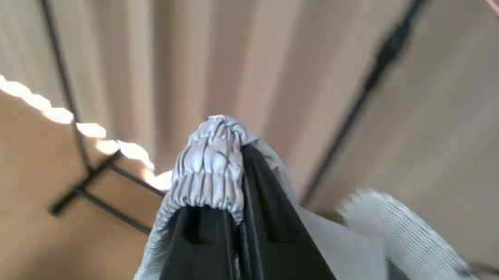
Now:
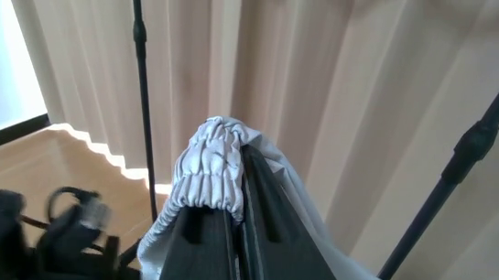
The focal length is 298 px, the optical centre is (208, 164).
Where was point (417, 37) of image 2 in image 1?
out of view
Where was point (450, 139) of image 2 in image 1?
[372, 50]
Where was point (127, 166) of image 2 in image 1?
[52, 107]
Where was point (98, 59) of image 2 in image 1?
out of view
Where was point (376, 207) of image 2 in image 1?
[306, 127]
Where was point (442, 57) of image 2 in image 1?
out of view
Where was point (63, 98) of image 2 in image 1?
out of view
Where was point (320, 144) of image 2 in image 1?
[251, 65]
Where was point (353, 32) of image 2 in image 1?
out of view
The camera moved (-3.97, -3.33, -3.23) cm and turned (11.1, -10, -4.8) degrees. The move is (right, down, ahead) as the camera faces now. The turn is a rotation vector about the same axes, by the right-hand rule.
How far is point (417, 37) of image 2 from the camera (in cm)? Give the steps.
Same point in image 1: out of view, so can't triangulate
Estimated depth ≈ 52.6 cm
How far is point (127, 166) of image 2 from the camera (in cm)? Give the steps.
Same point in image 1: (52, 107)
Lens distortion: small
Corrected for the turn = (52, 107) rotated by (-11.1, 10, 4.8) degrees = (118, 158)
Parallax in x = 118 - 127 = -9 px, too small to triangulate
Estimated depth ≈ 137.3 cm
